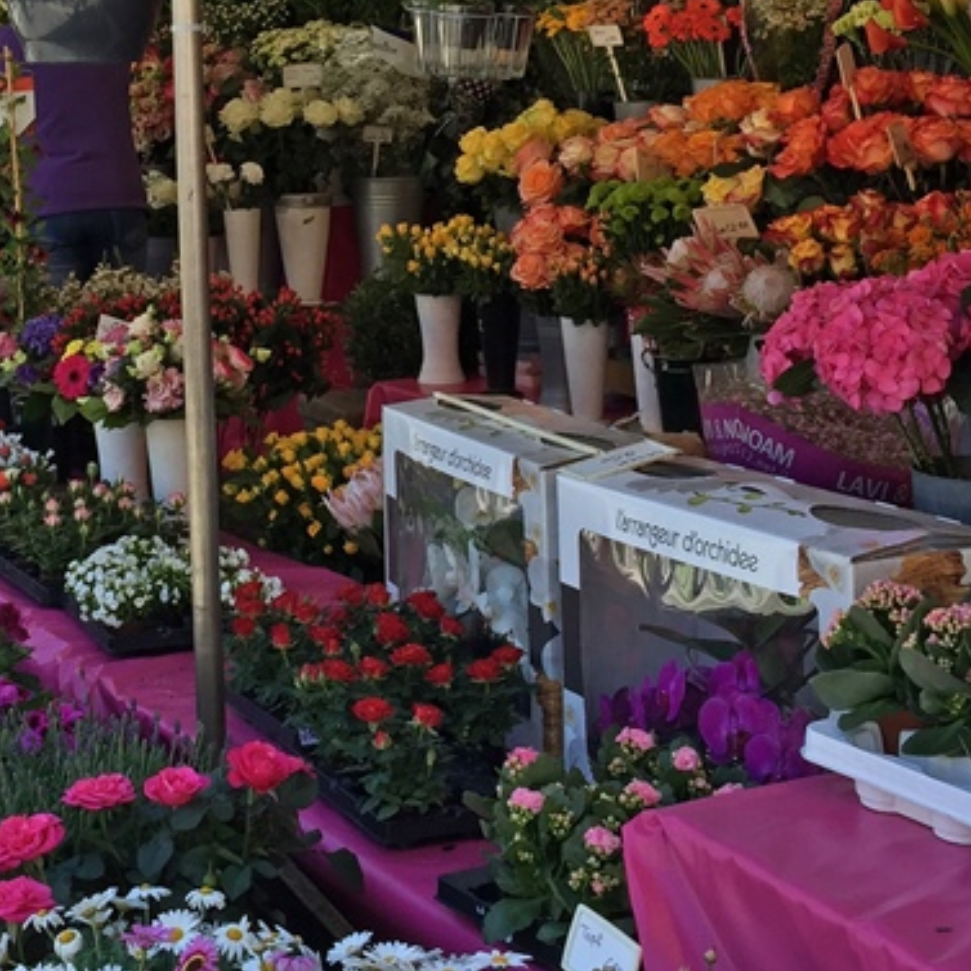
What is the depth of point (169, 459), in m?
4.020
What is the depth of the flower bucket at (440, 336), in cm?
415.6
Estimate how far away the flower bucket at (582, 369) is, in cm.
365.2
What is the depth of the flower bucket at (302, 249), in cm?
513.1
